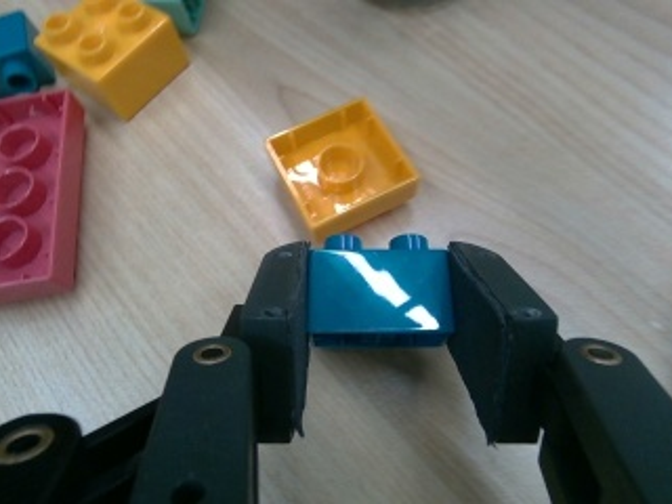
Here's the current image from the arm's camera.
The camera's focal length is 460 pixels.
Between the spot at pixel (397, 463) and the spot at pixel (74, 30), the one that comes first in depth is the spot at pixel (397, 463).
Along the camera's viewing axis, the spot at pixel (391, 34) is 6.2in out.
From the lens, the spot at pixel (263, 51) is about 6.3in away.
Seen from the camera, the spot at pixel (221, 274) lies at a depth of 5.0in.
